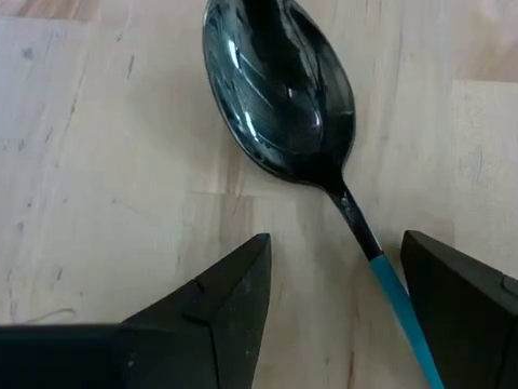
To make the centring error on the blue handle at 383,270 worse, should the camera be rotated right or left?
left
In the camera view, does sliding the metal spoon at 281,85 toward the blue handle at 383,270 mean moving it left or right?
right
After mirroring the image top-to-bottom, which would appear higher, the metal spoon at 281,85 or the blue handle at 383,270?
the blue handle
With a dark bar growing down from the image's top, would the blue handle at 383,270 stay uncovered longer than the metal spoon at 281,85?
yes
